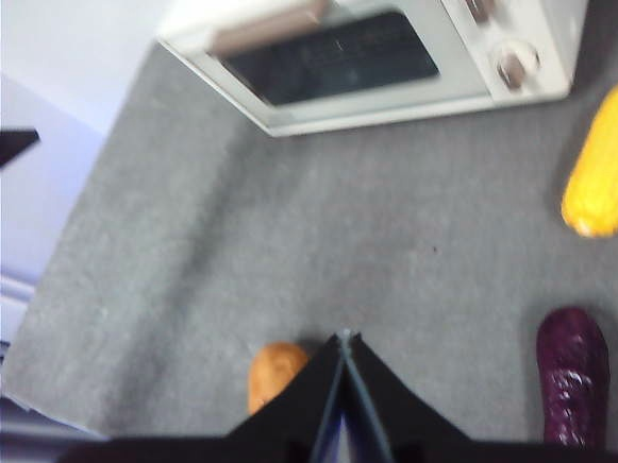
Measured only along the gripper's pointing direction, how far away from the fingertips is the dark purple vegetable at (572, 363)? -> Only counting the approach direction, the dark purple vegetable at (572, 363) is forward of the fingertip plane by 14.3 cm.
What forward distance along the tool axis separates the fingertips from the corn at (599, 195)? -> Measured along the approach axis, the fingertips are short of the corn at (599, 195) by 21.6 cm.
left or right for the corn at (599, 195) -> Measured against the claw, the corn at (599, 195) lies right.
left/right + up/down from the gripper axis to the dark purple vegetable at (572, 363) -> To line the gripper up with the dark purple vegetable at (572, 363) in its own frame, it should move 14.2 cm to the right and 10.3 cm down.
